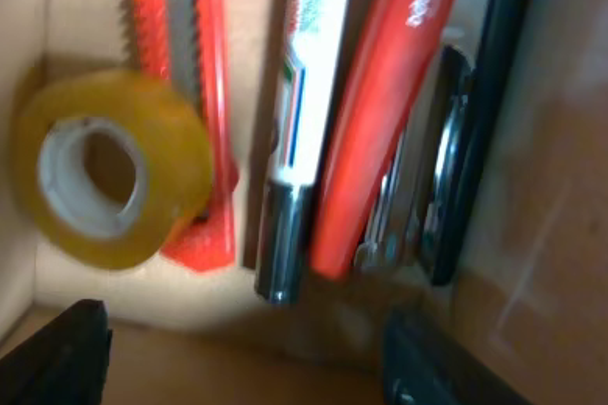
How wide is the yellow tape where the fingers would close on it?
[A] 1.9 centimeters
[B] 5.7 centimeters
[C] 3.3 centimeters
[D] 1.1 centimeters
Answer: [B]
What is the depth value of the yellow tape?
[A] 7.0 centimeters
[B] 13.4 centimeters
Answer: [B]
